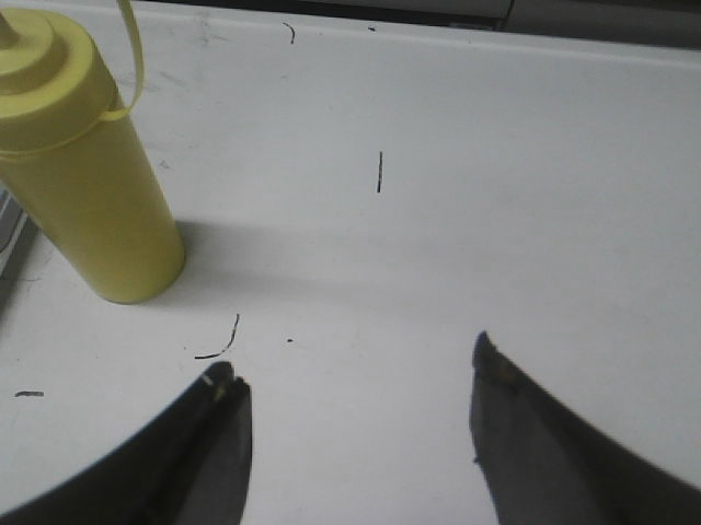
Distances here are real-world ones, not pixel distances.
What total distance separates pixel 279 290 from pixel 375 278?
0.206 ft

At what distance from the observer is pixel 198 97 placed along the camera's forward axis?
424mm

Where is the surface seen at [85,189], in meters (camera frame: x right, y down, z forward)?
(-0.114, -0.026, 0.238)

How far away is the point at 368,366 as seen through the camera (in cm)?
32.5

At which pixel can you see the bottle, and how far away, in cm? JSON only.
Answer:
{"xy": [82, 176], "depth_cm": 23.1}

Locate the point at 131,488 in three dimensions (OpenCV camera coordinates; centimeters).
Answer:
(-2.7, 3.0, 6.8)

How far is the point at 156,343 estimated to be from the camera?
324 mm

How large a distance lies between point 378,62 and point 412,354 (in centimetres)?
25.5

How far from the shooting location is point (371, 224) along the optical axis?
37.6 centimetres

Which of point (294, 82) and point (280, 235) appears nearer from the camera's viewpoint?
point (280, 235)

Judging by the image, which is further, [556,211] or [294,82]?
[294,82]

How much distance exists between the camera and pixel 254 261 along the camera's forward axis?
356 mm

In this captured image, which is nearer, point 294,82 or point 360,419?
point 360,419

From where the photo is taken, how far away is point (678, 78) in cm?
46.6

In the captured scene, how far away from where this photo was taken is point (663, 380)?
1.082 ft

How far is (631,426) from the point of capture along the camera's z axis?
1.034 feet

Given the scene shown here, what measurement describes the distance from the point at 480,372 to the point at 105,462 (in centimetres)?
6.7

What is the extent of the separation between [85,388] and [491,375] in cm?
27.8
